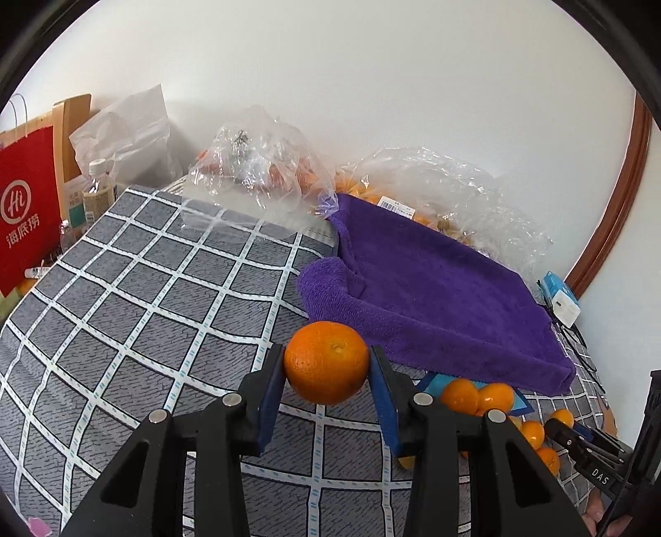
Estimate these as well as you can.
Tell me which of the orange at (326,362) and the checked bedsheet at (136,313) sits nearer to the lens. The orange is closer.
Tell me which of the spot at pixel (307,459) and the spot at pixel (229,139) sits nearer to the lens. The spot at pixel (307,459) is closer.
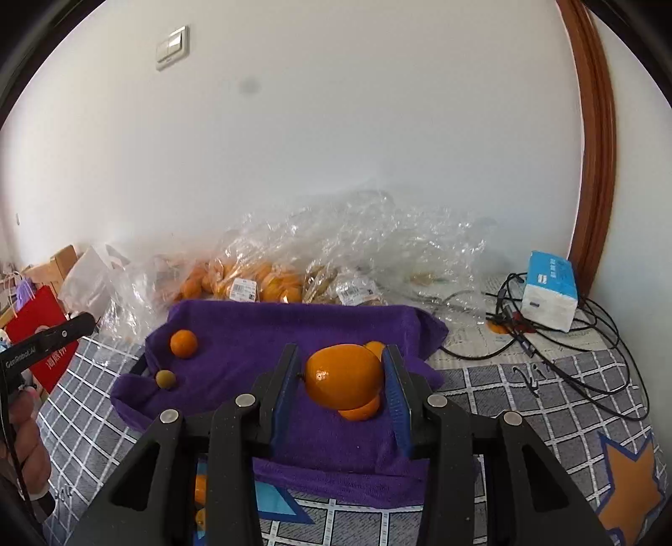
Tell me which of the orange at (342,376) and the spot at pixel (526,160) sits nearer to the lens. The orange at (342,376) is closer.
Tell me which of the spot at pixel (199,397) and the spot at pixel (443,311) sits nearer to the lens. The spot at pixel (199,397) is closer.
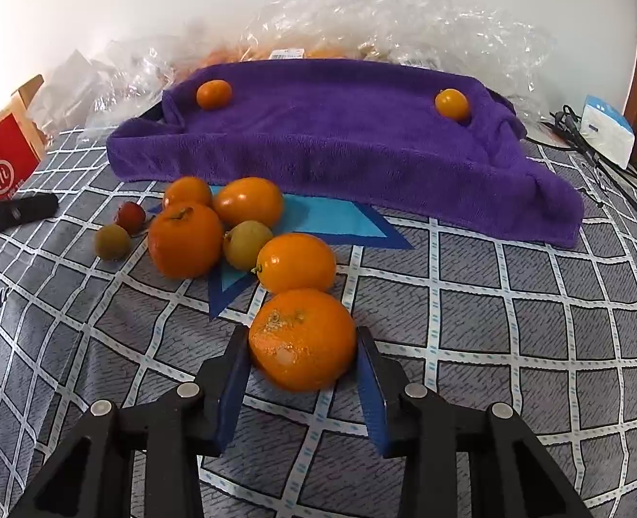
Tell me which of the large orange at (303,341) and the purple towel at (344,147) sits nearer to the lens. The large orange is closer.
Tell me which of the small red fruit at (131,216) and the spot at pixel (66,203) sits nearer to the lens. The small red fruit at (131,216) is closer.
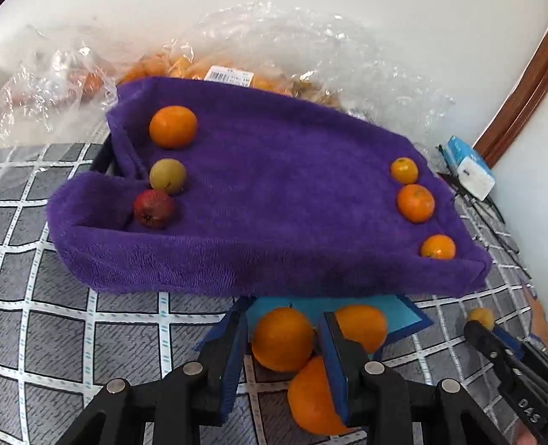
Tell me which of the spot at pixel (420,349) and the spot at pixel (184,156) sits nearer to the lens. The spot at pixel (420,349) is closer.
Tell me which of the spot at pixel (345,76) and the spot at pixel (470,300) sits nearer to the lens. The spot at pixel (470,300) is closer.
